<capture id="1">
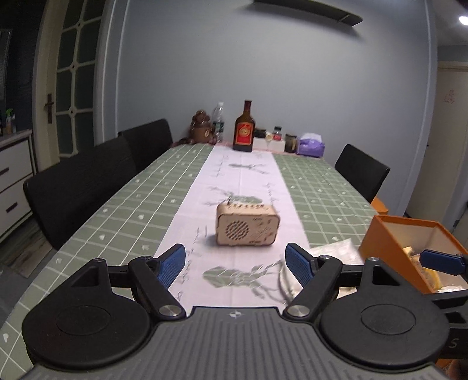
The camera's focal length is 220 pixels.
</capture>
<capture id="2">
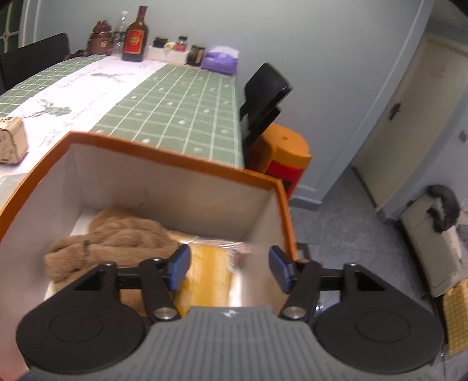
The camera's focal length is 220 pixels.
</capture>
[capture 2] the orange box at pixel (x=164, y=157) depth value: 18.7 centimeters.
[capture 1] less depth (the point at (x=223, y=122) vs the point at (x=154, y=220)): The point at (x=154, y=220).
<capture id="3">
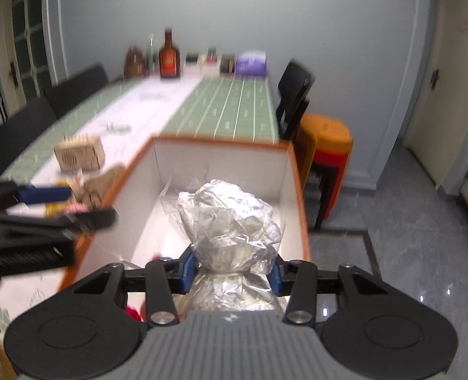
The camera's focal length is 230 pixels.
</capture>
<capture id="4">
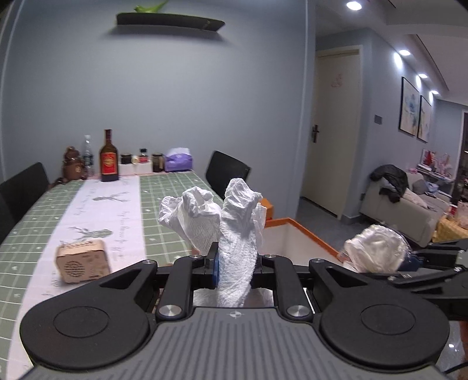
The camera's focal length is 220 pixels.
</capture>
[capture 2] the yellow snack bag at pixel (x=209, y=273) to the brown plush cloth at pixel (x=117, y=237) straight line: 8.9 centimeters.
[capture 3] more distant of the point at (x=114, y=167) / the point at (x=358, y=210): The point at (x=358, y=210).
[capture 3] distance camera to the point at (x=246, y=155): 34.7 centimeters.
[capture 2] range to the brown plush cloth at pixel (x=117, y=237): 17.2 centimeters.
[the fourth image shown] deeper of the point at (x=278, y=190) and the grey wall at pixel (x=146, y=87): The point at (x=278, y=190).
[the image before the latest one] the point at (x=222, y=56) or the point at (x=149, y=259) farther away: The point at (x=222, y=56).
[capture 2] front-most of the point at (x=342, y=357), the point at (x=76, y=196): The point at (x=342, y=357).
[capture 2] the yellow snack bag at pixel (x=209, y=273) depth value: 19.3 centimeters.
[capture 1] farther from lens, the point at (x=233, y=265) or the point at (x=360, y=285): The point at (x=233, y=265).
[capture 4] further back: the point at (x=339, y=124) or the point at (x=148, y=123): The point at (x=339, y=124).
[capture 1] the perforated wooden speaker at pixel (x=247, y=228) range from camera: 39.7 centimeters.
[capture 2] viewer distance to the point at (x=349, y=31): 73.2 centimeters.
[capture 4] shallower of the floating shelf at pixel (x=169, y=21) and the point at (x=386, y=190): The floating shelf at pixel (x=169, y=21).
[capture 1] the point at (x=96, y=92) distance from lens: 106.6 centimeters.
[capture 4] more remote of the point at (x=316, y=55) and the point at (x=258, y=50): The point at (x=316, y=55).
